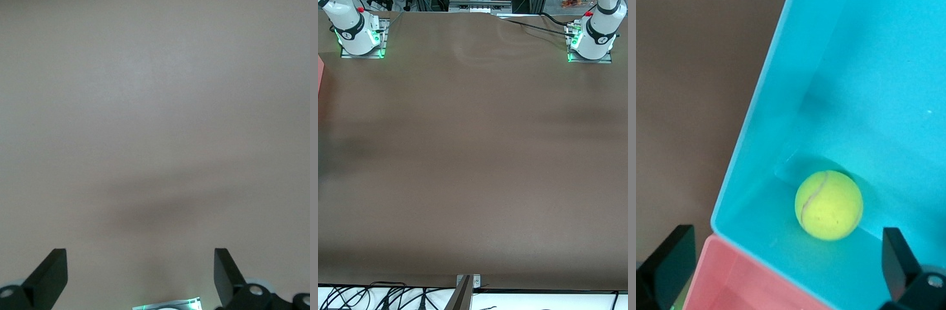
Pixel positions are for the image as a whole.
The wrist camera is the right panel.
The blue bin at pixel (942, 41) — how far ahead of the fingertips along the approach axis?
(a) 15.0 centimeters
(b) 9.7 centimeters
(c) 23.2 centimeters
(b) 9.7 centimeters
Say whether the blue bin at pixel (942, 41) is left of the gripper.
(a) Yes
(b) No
(b) No
